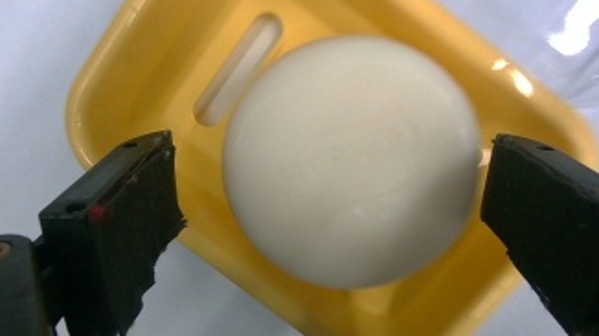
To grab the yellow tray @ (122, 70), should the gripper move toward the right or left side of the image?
left
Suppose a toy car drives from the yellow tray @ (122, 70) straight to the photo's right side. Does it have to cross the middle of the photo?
yes
